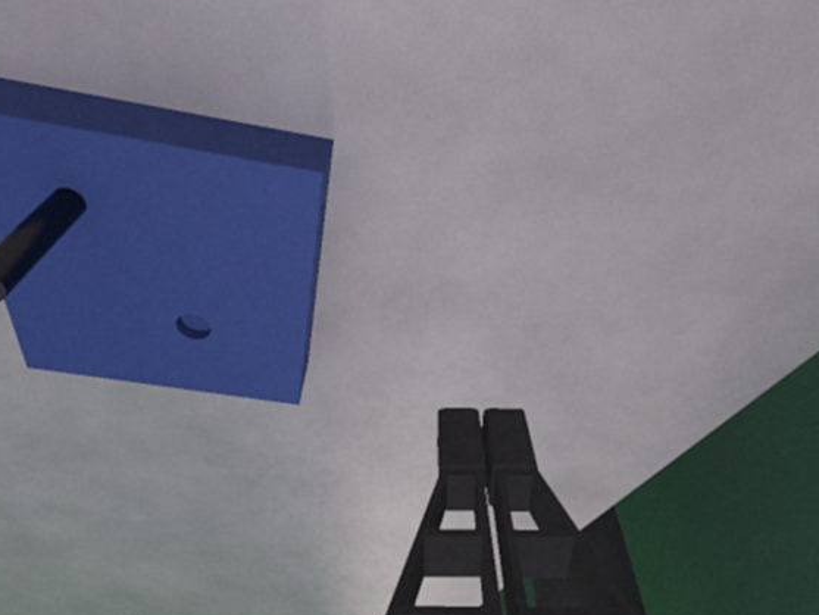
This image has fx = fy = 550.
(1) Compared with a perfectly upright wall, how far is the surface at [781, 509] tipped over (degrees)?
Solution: 0°.
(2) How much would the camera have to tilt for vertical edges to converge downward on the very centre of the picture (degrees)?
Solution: 41°.
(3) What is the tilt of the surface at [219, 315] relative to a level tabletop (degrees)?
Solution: 0°.
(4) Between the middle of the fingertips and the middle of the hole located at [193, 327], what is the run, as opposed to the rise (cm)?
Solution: 12 cm.
